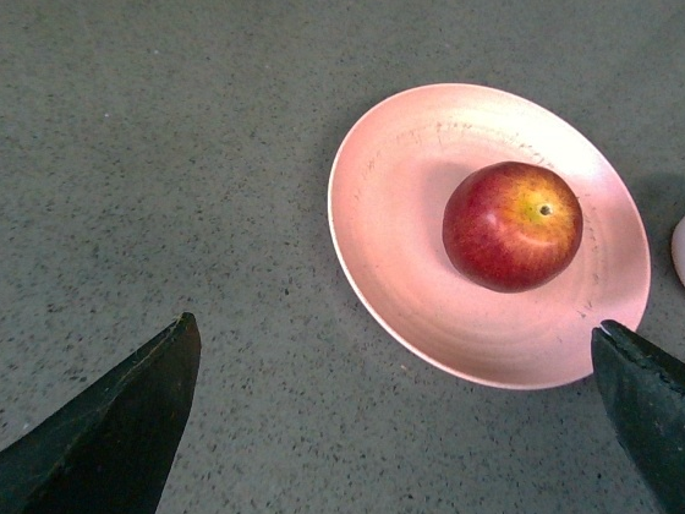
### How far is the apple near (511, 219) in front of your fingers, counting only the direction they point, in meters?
about 0.160 meters

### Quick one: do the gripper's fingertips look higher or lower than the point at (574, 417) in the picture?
higher

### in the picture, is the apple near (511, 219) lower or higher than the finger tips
higher

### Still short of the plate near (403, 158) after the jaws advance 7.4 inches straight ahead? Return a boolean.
true

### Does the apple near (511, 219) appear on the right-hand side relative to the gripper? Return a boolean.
true

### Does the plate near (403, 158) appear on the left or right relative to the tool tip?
right

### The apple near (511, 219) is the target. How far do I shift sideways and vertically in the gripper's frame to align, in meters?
right by 0.083 meters, down by 0.060 meters

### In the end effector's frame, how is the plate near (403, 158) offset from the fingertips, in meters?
right by 0.033 meters, down by 0.062 meters, forward by 0.257 meters

